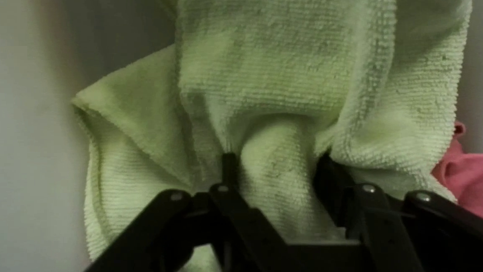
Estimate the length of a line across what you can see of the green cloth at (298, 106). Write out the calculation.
Real span: about 18.0 cm
Edges: (80, 123), (456, 94)
Apparent span = sqrt((456 - 80)^2 + (123 - 94)^2) = 377 px
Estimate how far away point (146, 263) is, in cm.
8.6
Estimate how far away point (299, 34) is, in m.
0.129
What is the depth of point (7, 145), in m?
0.132
